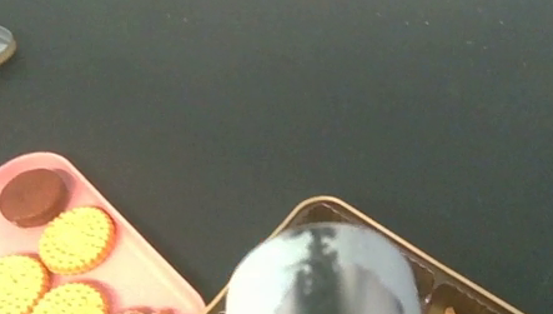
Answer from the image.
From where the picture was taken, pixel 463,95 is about 44.4 centimetres away.
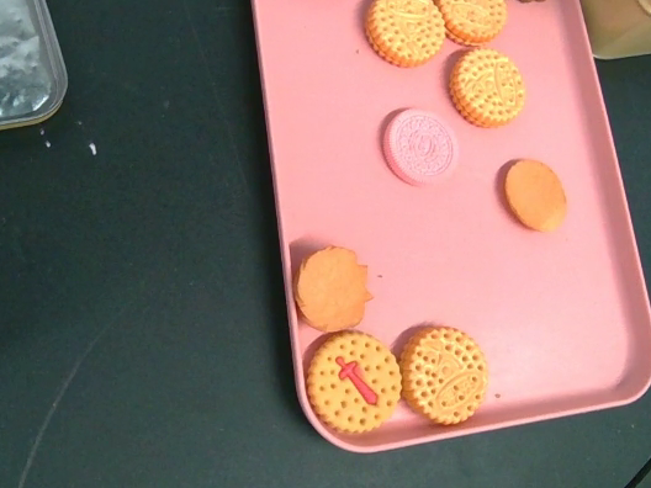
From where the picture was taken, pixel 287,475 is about 25.2 centimetres away.
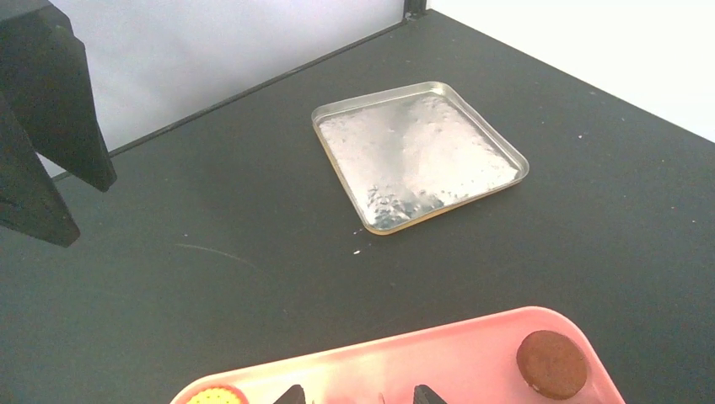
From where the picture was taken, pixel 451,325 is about 27.5 centimetres away.
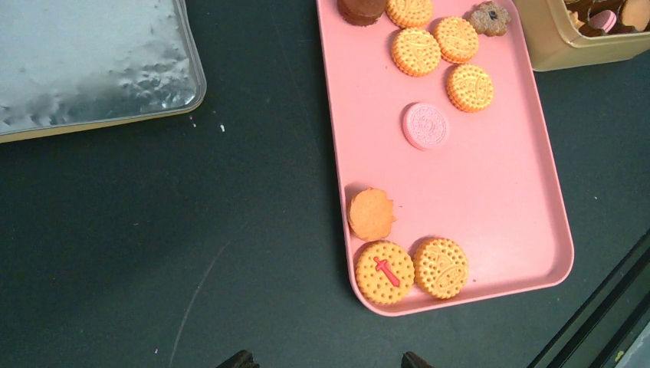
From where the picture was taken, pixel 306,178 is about 26.7 centimetres away.
